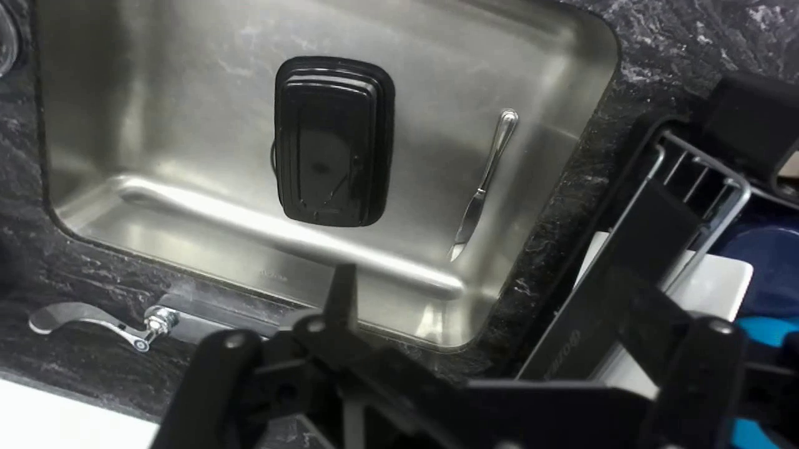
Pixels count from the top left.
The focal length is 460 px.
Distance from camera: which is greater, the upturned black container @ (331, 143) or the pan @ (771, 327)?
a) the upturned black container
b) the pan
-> a
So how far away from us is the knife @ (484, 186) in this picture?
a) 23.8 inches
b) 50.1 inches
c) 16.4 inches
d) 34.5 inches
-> a
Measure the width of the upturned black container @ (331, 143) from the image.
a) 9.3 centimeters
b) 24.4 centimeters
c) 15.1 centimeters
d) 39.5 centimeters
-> c
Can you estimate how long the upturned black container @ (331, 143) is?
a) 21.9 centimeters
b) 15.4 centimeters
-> a
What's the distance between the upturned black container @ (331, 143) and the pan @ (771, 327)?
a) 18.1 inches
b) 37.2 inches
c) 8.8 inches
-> a
